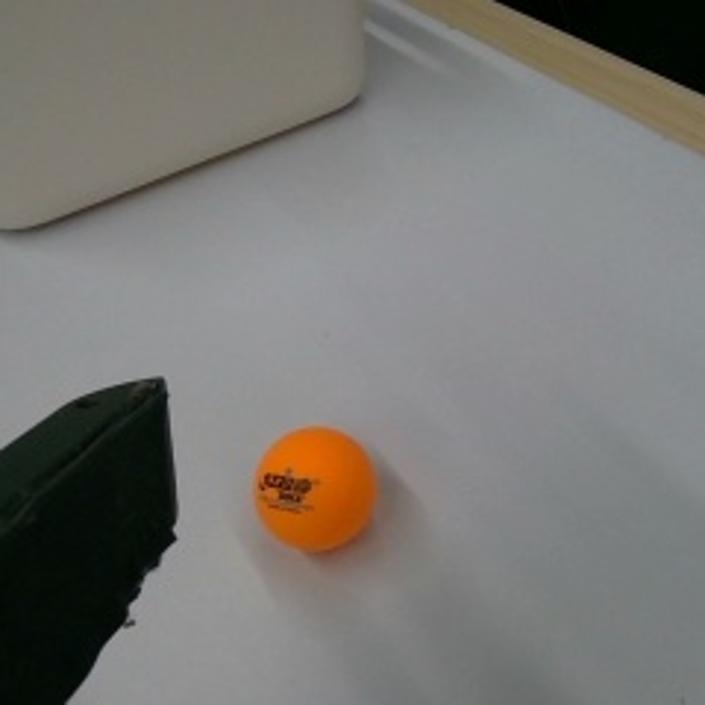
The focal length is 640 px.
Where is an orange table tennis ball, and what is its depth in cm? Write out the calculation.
Pixel: (312, 474)
Edges: (271, 533), (356, 447)
Size in the image = sqrt((356 - 271)**2 + (533 - 447)**2) = 121 px
Actual size ~ 3.7 cm
Distance from the camera = focal length * actual size / size in the image = 640 * 3.7 / 121 = 19.6 cm
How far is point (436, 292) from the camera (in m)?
0.30
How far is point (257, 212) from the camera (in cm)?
34.1
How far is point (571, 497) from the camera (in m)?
0.23
